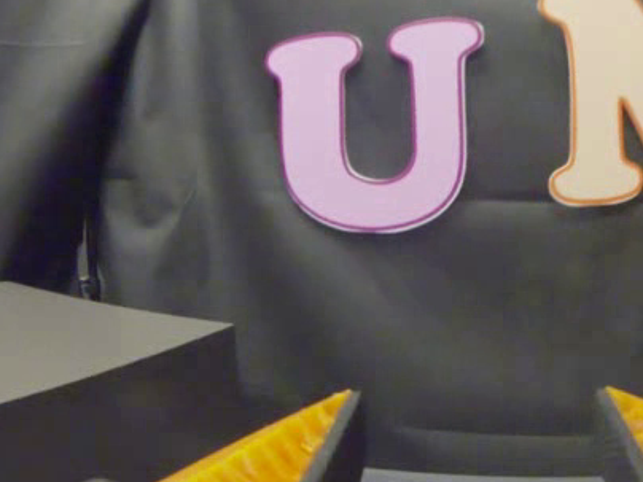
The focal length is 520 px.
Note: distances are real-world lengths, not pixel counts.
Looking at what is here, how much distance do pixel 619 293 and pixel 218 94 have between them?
1.575 feet

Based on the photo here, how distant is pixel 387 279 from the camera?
0.49m

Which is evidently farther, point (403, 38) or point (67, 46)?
point (67, 46)

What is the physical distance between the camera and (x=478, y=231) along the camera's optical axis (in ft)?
1.48

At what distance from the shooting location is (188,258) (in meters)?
0.60

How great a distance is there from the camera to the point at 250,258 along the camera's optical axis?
56.0 cm

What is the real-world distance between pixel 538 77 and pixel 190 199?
40.5cm

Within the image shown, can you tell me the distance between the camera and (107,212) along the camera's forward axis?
0.64 metres

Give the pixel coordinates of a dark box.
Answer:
(48, 373)

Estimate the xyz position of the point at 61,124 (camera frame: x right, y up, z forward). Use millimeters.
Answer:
(-357, 155, 616)

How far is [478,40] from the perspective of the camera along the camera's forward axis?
1.399 feet

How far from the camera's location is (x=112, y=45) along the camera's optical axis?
0.62 m

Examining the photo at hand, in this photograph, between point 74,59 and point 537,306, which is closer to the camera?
point 537,306

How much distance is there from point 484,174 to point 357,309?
194 mm

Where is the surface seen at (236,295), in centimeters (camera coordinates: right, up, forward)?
(-9.6, -6.8, 57.0)

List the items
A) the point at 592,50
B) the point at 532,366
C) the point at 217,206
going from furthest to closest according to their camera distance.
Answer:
the point at 217,206
the point at 532,366
the point at 592,50

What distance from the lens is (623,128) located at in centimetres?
38.1

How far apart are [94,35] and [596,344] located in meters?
0.73
